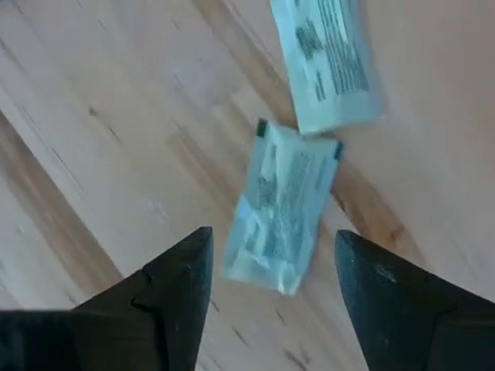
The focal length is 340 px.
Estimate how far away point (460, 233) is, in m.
0.130
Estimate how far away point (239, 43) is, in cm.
12.9
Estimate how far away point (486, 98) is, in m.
0.127
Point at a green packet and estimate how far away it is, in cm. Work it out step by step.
Position in the image: (273, 234)
Edges: (259, 284), (300, 136)
Size in pixels = √((300 − 259)² + (284 − 136)²) = 154 px
Real size ≈ 6.0 cm
Distance = focal length × real size ÷ size in pixels = 340 × 6.0 ÷ 154 = 13.2 cm
